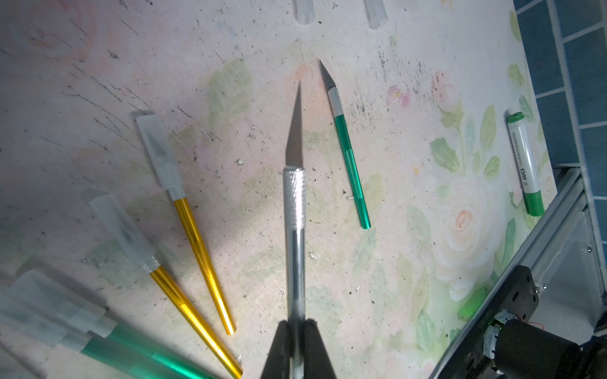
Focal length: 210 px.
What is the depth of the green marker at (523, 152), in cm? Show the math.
Actual span ≈ 13.6 cm
Edge pixels: (514, 113), (538, 216)
Span in pixels = sqrt((538 - 514)^2 + (216 - 113)^2) = 106 px
Distance from the camera = focal length * actual span / span in pixels = 210 * 13.6 / 106 = 26.9 cm
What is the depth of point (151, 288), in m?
0.131
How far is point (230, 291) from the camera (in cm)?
14.9
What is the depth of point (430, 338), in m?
0.233
